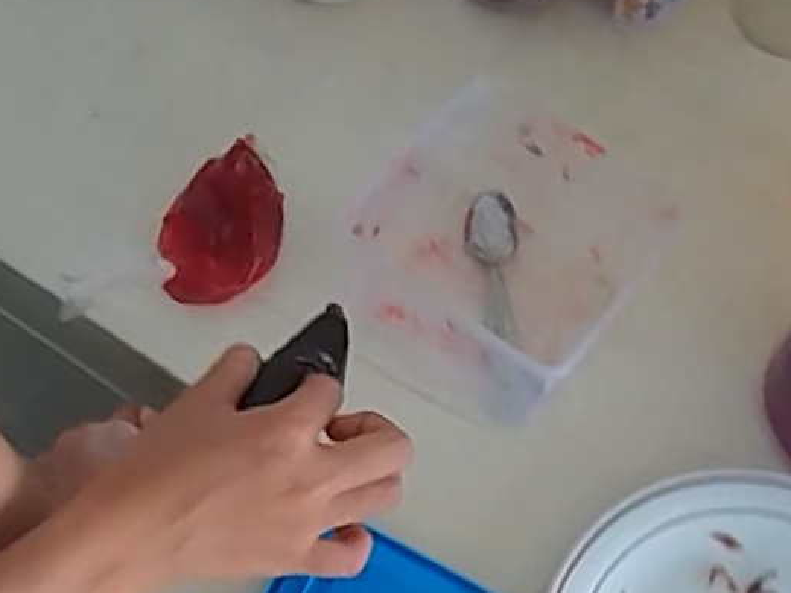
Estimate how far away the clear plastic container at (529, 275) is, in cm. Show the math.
Opposite edges: (585, 131), (393, 378)
Real size ≈ 16.6 cm
Size in pixels = √((585 − 393)² + (378 − 131)²) = 313 px
Focal length ≈ 990 px
Depth = focal length × real size / size in pixels = 990 × 16.6 / 313 = 52.5 cm
